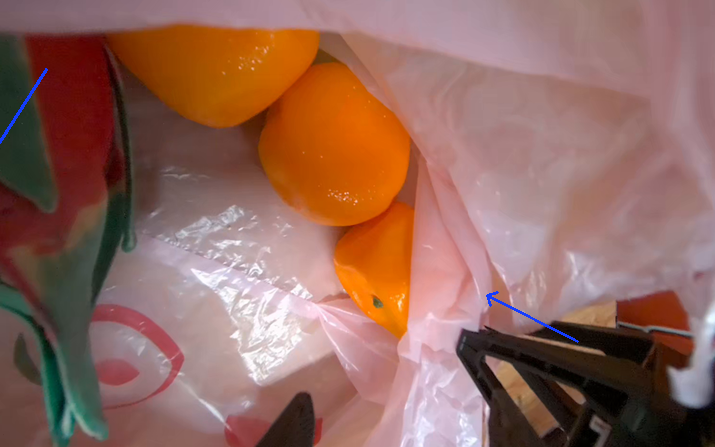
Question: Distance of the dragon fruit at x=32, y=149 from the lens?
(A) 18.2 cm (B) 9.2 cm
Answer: B

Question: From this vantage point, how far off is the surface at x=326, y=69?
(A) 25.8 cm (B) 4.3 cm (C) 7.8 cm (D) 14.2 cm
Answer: D

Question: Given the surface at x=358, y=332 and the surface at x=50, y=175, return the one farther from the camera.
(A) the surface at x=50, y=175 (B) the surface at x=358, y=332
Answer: B

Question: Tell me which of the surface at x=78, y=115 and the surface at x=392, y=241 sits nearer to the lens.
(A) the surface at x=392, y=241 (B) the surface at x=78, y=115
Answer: B

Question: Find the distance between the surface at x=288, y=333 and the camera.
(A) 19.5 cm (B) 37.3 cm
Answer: A

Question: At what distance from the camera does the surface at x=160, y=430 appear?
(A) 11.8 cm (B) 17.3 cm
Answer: B

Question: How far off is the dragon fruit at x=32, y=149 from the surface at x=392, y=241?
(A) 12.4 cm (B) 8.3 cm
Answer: A

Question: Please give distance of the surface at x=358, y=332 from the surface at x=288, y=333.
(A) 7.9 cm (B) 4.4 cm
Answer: B

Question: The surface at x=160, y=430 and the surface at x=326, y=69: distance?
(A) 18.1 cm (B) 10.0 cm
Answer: A

